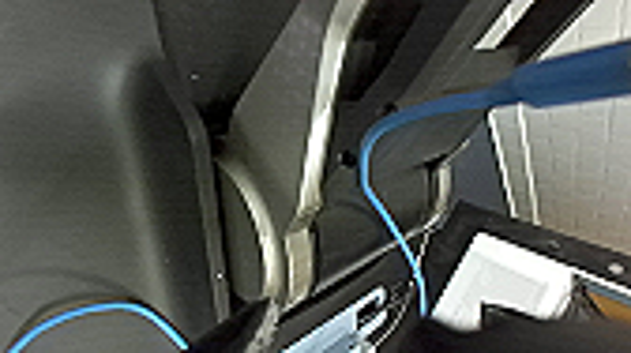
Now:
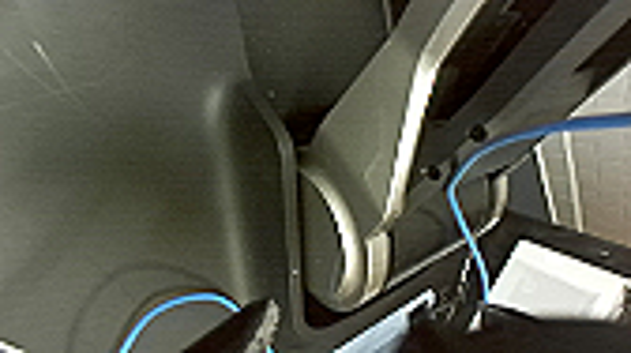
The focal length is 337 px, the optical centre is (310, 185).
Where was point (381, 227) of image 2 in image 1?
[297, 222]
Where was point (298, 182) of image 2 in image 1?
[216, 176]
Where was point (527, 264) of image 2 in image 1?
[485, 257]
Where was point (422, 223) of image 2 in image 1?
[351, 217]
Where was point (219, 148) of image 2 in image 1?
[126, 138]
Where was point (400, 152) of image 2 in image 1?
[312, 141]
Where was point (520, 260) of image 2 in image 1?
[478, 253]
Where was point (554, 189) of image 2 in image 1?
[512, 181]
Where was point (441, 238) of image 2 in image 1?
[375, 235]
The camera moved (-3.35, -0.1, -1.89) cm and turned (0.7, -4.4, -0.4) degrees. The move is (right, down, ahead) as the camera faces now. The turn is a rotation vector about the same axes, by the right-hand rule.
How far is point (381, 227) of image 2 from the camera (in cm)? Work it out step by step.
Same point in image 1: (297, 222)
Lens distortion: small
Without the rotation = (297, 222) rotated by (-0.7, 4.4, 0.4) degrees = (323, 226)
Parallax in x = 323 - 381 = -58 px
Pixels from centre = 323 - 310 = 13 px
Depth = (focal length · move right - pixels from centre · move ahead) / parallax = (337 · (-3.35) - 13 · (-1.89)) / (-58) = (-1128.95 - (-24.57)) / (-58) = -1104.38 / (-58) = 19.0 cm
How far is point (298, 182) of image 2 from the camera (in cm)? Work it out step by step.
Same point in image 1: (216, 176)
Lens distortion: small
Without the rotation = (216, 176) rotated by (-0.7, 4.4, 0.4) degrees = (243, 180)
Parallax in x = 243 - 298 = -55 px
Pixels from centre = 243 - 310 = -67 px
Depth = (focal length · move right - pixels from centre · move ahead) / parallax = (337 · (-3.35) - (-67) · (-1.89)) / (-55) = (-1128.95 - 126.63) / (-55) = -1255.58 / (-55) = 22.8 cm
